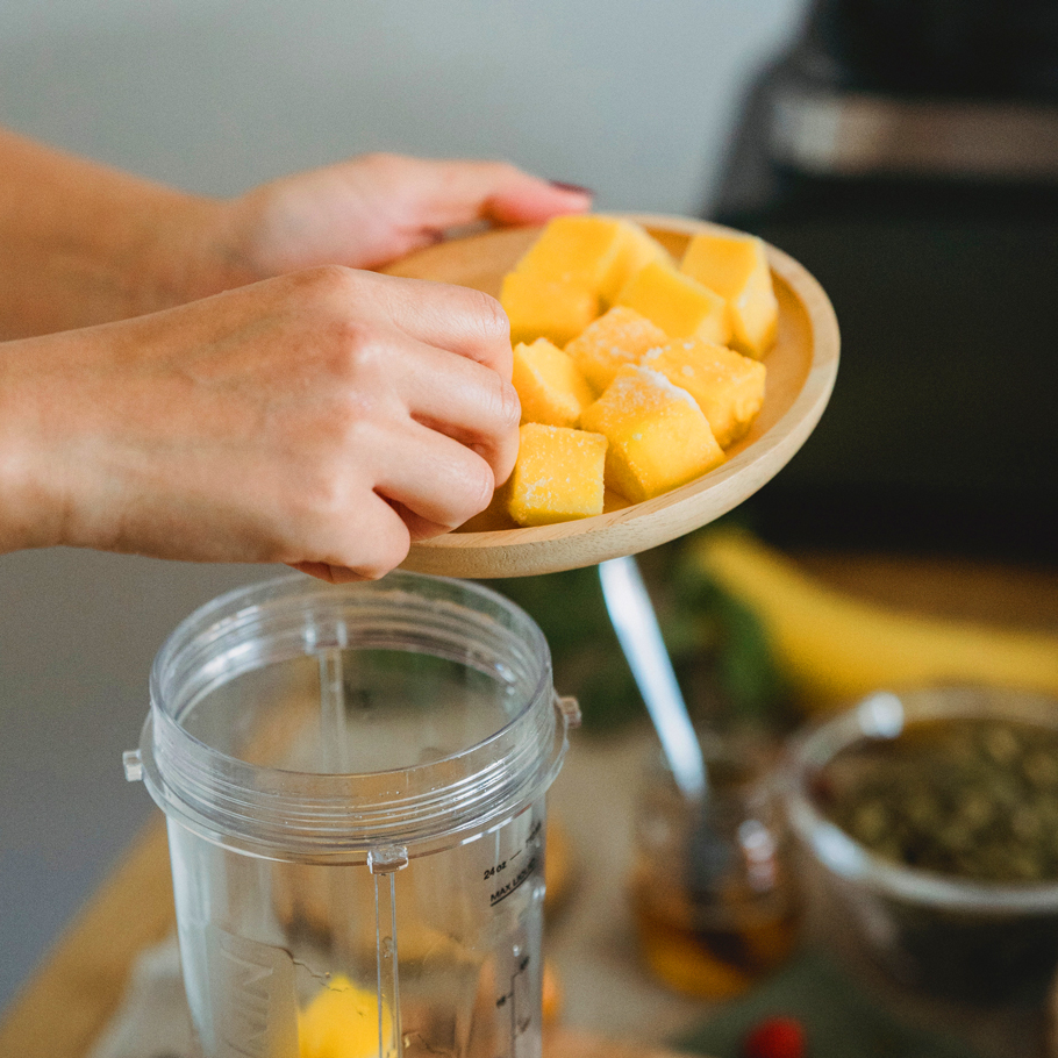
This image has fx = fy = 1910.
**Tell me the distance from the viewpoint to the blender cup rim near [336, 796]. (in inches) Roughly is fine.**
18 inches

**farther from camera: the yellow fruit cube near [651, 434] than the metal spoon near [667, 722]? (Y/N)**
N

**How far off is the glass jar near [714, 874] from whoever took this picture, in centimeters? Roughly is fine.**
76 centimeters

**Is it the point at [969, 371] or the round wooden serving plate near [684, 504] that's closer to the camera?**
The round wooden serving plate near [684, 504]

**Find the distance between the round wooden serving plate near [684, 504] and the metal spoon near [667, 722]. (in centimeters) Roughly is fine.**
33 centimeters

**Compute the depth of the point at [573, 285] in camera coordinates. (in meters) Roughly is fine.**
0.56 meters

